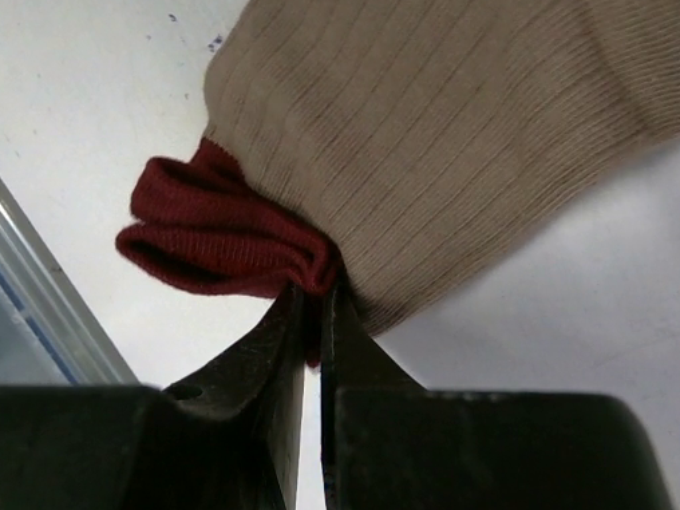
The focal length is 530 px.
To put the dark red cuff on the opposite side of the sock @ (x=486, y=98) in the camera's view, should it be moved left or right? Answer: right
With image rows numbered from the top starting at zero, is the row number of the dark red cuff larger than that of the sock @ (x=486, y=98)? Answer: yes
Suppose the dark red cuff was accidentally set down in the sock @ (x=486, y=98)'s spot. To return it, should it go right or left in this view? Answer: left
